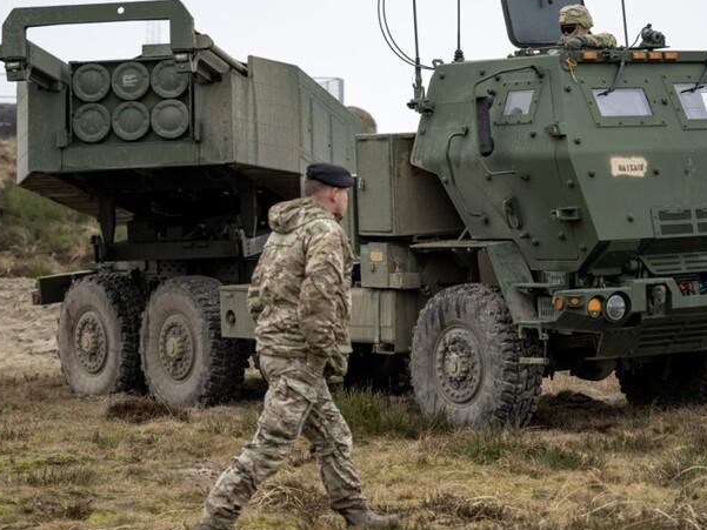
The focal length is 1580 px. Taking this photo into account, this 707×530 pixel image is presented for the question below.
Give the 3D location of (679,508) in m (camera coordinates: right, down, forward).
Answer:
(1.44, 1.08, 7.00)

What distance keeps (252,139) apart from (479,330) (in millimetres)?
3428

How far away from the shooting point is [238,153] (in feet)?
45.0

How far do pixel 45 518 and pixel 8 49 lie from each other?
6.37 m

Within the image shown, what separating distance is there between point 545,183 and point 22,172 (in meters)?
5.70

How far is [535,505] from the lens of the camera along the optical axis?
8248 millimetres

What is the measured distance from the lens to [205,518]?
741 centimetres

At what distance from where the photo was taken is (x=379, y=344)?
12.8 metres

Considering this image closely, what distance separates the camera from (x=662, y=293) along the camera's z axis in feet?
35.9

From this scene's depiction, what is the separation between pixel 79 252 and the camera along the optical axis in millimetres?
29738

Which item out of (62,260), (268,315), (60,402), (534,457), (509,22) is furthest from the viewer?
(62,260)

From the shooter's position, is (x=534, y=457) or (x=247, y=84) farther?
(x=247, y=84)

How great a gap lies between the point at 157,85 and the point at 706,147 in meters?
5.17

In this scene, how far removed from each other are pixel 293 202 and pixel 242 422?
4.97 m

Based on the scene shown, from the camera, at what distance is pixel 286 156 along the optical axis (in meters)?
14.2

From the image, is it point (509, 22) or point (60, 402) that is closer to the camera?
point (509, 22)

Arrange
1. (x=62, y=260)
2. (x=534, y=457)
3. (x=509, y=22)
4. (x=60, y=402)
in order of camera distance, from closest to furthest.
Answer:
(x=534, y=457) < (x=509, y=22) < (x=60, y=402) < (x=62, y=260)

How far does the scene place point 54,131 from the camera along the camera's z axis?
14.3m

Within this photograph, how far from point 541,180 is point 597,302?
100 cm

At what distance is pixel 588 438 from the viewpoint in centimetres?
1070

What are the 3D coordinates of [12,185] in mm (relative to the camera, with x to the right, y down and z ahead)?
(-7006, -1646, 32717)

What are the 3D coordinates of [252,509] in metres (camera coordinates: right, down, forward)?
(-0.53, 1.29, 8.38)
